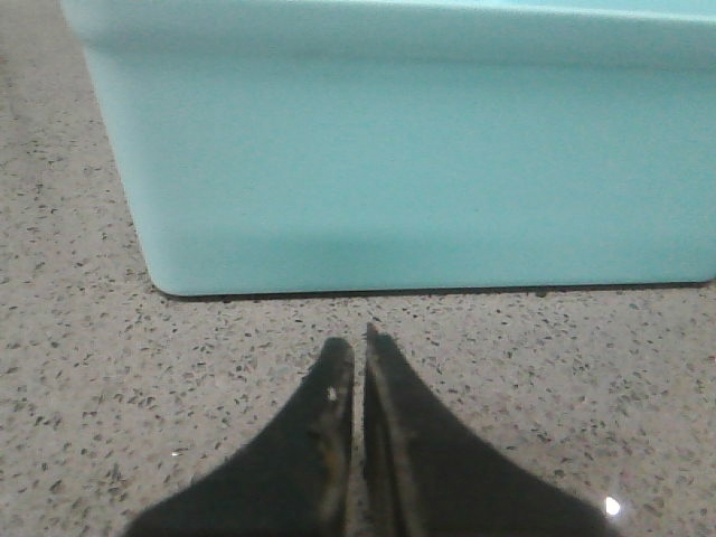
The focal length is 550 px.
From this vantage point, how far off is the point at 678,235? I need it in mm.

~201 mm

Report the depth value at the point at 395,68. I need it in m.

~0.144 m

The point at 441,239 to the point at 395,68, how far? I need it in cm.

~6.3 cm

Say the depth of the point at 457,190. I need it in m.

~0.172 m

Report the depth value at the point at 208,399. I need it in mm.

~159 mm

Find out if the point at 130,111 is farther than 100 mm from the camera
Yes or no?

yes

